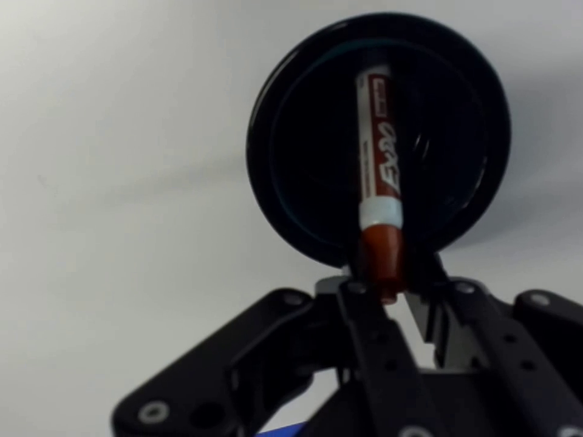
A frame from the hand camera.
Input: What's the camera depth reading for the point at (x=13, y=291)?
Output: about 30 cm
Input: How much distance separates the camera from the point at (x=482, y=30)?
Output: about 24 cm
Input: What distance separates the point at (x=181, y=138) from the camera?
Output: about 26 cm
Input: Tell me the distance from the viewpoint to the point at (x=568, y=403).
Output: about 7 cm
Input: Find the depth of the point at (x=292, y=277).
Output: about 30 cm
